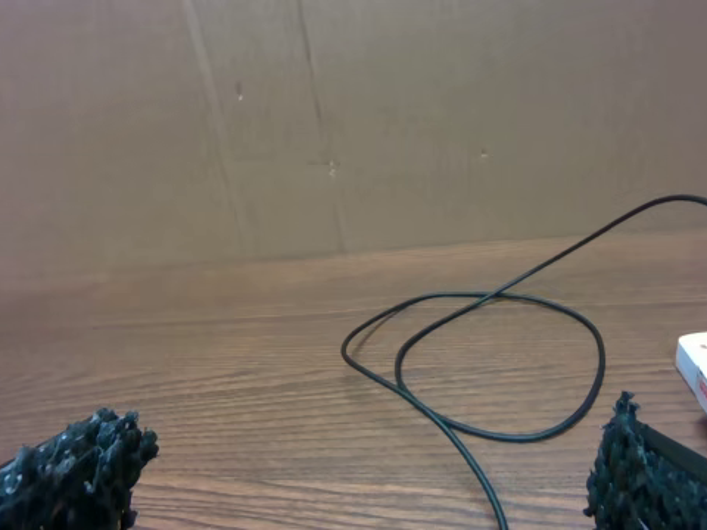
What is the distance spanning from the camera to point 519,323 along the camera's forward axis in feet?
1.44

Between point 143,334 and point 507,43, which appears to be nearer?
point 507,43

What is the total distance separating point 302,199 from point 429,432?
0.39 m

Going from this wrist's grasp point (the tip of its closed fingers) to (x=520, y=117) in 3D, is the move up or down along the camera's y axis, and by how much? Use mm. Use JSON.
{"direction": "up", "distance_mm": 206}

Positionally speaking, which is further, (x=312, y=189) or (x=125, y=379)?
(x=312, y=189)

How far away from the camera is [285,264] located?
2.194ft

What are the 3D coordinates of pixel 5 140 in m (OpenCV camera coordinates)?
(-0.503, -0.180, 0.704)

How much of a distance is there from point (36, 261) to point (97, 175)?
0.698 ft

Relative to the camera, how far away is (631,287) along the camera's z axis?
45.9 cm

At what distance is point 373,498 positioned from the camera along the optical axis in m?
0.30

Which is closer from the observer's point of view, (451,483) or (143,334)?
(451,483)

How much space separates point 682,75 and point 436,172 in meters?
0.28

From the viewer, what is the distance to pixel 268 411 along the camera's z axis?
0.39 meters

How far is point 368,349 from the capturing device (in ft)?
1.47

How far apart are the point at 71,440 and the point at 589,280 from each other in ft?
1.64

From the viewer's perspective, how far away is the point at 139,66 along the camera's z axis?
61.7 cm

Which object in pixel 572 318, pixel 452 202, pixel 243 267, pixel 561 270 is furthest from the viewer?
pixel 243 267

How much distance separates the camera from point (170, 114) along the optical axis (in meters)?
0.64

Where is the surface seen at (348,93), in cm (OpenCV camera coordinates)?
(-0.6, -20.7, 57.6)

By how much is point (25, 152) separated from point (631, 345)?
2.650 ft

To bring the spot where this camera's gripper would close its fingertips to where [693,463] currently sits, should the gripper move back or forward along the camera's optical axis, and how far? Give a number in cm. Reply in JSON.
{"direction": "back", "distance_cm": 2.6}

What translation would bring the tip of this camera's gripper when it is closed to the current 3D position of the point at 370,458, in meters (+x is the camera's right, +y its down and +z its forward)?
(0.009, 0.099, 0.235)

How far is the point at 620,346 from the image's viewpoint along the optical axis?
38.3 centimetres

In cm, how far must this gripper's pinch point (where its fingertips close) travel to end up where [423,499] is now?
23.0

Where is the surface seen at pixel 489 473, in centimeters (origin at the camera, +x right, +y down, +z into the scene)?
(8.7, 13.3, 30.0)

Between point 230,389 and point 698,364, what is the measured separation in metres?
0.36

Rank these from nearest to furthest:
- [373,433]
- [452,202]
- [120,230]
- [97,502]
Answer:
[97,502] < [373,433] < [452,202] < [120,230]
